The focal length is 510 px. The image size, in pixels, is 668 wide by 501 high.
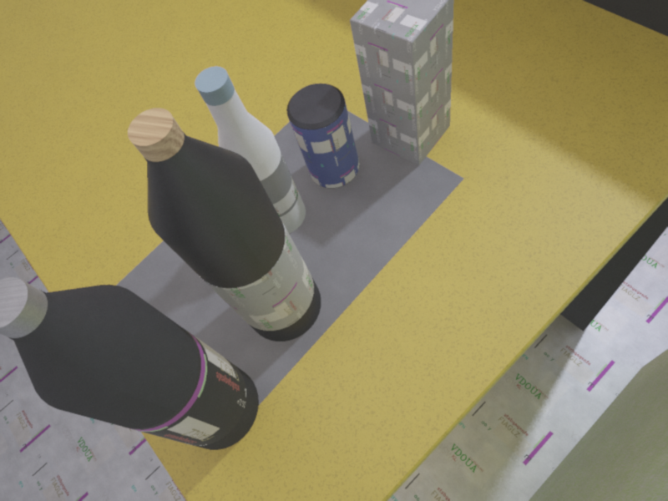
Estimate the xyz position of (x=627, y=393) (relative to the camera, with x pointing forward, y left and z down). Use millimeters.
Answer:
(1204, -697, 340)

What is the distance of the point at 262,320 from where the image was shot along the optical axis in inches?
19.82

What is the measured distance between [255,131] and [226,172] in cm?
15.1

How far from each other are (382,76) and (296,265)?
227 millimetres

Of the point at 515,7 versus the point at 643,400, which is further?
the point at 643,400

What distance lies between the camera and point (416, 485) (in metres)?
1.324

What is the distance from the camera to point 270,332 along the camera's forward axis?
1.770ft

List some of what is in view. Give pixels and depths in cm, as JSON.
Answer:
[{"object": "can", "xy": [324, 134], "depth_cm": 55.4}, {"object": "bottle", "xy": [126, 364], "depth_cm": 32.2}]

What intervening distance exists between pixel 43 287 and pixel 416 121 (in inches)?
67.98

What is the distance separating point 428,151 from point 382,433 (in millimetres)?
345

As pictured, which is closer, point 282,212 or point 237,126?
point 237,126

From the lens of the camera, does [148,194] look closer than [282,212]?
Yes

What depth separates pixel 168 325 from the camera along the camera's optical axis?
37.4 centimetres

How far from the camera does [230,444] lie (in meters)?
0.519

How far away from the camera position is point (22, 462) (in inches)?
60.99

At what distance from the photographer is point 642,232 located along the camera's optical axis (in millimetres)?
957

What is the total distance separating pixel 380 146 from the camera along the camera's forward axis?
26.10 inches

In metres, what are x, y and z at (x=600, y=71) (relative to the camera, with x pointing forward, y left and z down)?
(0.656, -0.345, -0.232)
